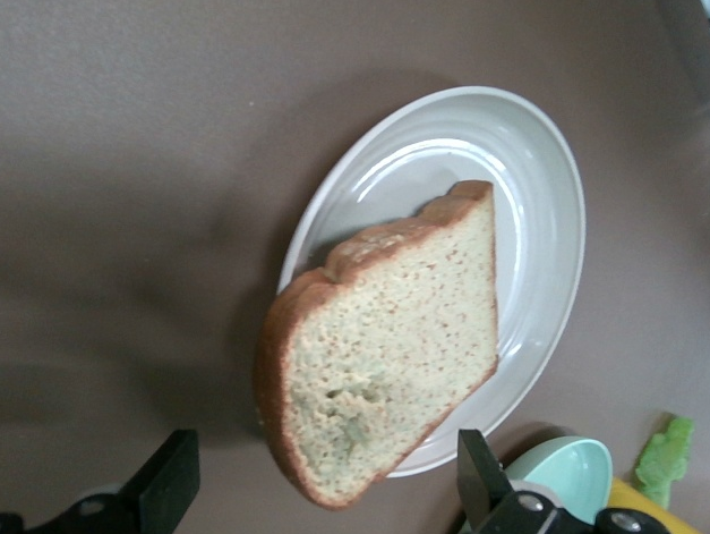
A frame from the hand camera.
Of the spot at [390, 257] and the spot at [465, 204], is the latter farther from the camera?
yes
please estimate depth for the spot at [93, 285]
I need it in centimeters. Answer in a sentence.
It's about 15.4 centimetres away.
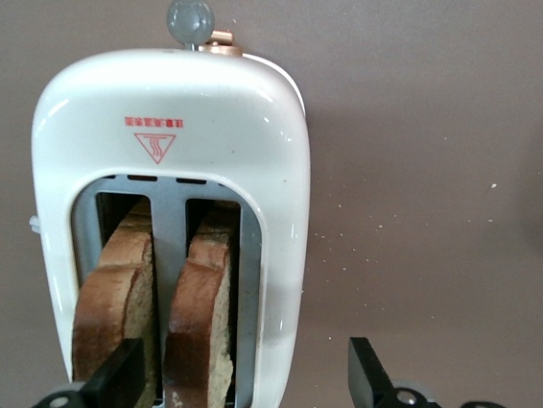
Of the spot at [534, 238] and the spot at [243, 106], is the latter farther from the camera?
no
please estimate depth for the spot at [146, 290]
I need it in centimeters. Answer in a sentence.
It's about 17.2 centimetres away.
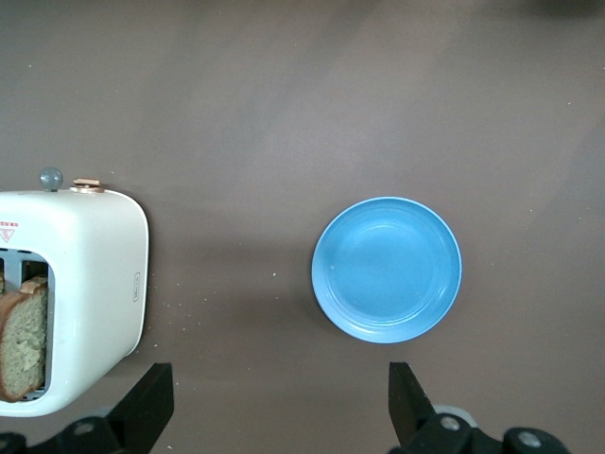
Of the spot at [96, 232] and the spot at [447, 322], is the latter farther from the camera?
yes
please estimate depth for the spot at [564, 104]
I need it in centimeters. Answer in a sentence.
It's about 48.6 centimetres away.
